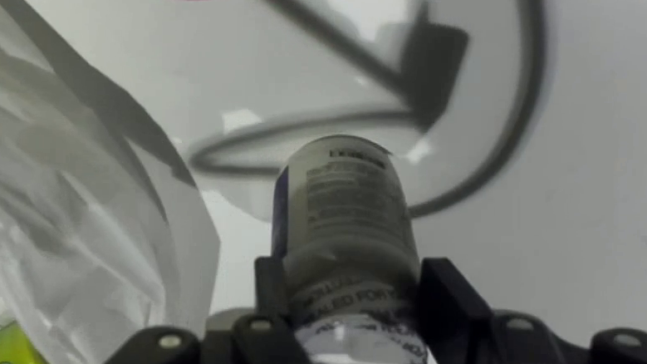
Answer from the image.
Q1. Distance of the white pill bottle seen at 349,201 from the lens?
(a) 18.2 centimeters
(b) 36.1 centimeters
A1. a

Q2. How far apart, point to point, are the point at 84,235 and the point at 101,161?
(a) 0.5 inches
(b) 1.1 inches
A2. b

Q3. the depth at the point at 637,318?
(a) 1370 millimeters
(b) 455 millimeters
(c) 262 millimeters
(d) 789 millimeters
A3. c

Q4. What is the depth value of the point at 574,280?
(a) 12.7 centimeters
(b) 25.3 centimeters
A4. b

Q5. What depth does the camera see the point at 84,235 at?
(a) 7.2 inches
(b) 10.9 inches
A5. a

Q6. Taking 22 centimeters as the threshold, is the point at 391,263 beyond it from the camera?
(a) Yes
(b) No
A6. b

